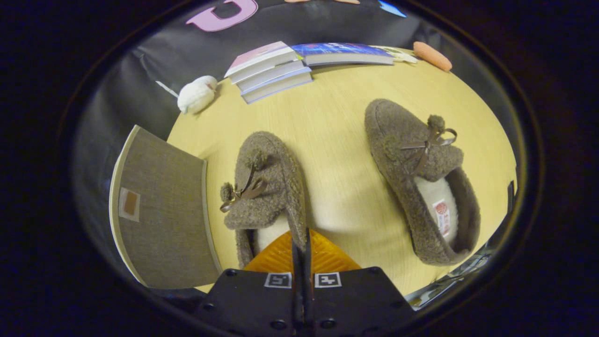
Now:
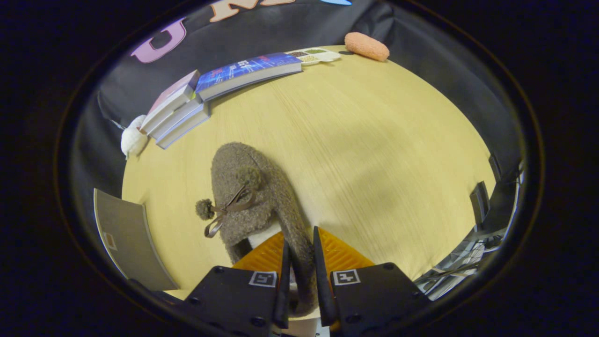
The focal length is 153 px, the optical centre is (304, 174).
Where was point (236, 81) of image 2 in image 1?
[344, 56]
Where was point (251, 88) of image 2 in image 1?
[354, 66]
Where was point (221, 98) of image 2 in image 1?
[324, 68]
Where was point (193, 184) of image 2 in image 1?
[312, 137]
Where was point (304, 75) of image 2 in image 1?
[399, 69]
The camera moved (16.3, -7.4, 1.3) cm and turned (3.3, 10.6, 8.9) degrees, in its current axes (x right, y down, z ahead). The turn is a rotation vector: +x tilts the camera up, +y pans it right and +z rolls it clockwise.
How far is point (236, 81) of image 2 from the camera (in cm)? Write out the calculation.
Same point in image 1: (344, 56)
Lens distortion: too large to triangulate
Estimated depth ≈ 28.6 cm
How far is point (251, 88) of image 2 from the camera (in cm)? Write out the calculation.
Same point in image 1: (354, 66)
Lens distortion: too large to triangulate
Estimated depth ≈ 32.0 cm
